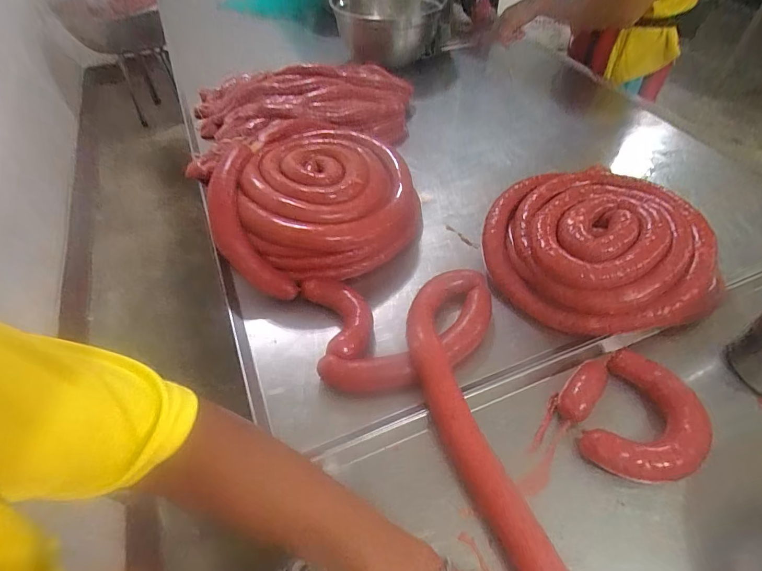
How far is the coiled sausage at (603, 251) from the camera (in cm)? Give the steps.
Endpoints: (481, 251), (718, 251)
Physical span ≈ 36.0 cm
Apparent span = 718 − 481 = 237 px
Focal length ≈ 410 px
Distance from the camera = focal length × physical span ÷ apparent span = 410 × 36.0 ÷ 237 = 62.3 cm
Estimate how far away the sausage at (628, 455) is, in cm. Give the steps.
Endpoints: (577, 439), (712, 439)
Physical span ≈ 16.0 cm
Apparent span = 712 − 577 = 135 px
Distance from the camera = focal length × physical span ÷ apparent span = 410 × 16.0 ÷ 135 = 48.6 cm
